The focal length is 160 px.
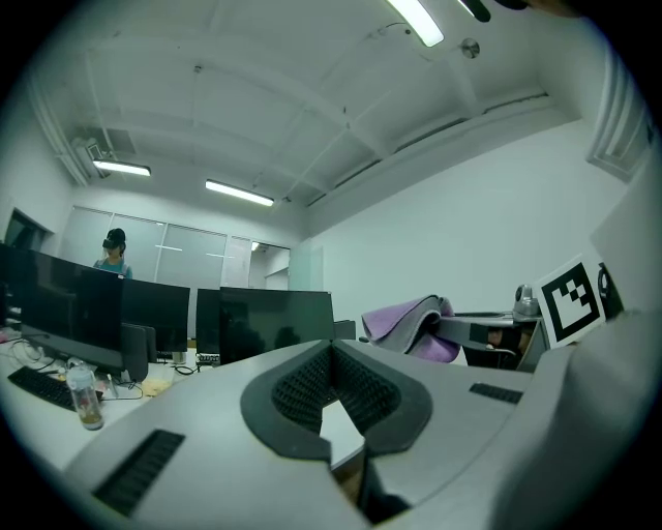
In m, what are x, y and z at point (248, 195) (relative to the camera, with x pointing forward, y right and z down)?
(2.476, -1.488, -1.228)

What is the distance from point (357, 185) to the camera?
2.974 m

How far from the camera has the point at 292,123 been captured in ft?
6.448

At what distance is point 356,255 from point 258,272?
8.261 feet

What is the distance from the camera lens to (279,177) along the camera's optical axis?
3.037m

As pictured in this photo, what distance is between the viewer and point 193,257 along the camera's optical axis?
2460 millimetres

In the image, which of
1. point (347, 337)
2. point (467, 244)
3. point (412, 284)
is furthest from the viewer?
point (412, 284)

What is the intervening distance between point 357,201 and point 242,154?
232.9 centimetres

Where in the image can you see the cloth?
(410, 322)

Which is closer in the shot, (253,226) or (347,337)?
(347,337)

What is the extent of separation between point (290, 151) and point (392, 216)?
222.4cm

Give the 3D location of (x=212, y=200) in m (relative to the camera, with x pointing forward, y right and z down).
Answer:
(2.738, -2.558, -1.359)

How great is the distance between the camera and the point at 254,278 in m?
3.585

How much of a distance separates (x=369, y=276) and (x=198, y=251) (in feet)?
10.653

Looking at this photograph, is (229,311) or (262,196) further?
(262,196)

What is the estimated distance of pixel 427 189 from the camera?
1.836m

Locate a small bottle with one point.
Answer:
[89, 399]

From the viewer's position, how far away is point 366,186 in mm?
2769

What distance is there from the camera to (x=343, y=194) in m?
3.254
